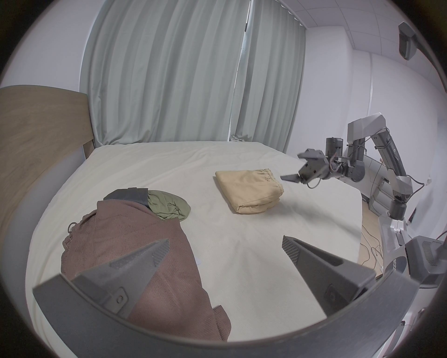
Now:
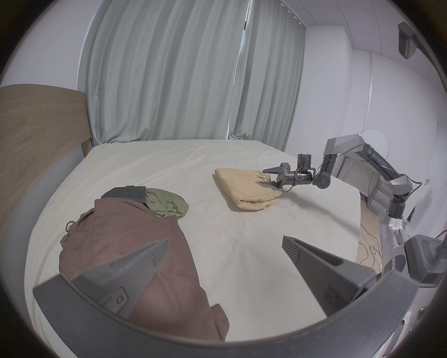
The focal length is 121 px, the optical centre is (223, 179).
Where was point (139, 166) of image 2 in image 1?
[141, 167]
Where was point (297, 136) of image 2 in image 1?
[298, 138]
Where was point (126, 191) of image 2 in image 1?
[129, 193]
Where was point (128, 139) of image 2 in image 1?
[130, 140]
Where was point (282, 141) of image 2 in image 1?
[283, 143]
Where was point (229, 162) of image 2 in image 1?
[230, 164]
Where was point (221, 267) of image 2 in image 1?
[223, 269]
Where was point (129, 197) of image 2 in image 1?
[132, 199]
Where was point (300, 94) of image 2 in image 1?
[301, 96]
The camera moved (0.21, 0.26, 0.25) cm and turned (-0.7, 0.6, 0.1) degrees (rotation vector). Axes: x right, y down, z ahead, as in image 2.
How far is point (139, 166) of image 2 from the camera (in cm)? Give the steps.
In image 1: (141, 167)
Lens distortion: too large to triangulate
Depth ~ 53.5 cm
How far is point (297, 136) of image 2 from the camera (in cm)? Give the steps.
In image 1: (298, 138)
Lens distortion: too large to triangulate
Depth ~ 190.6 cm
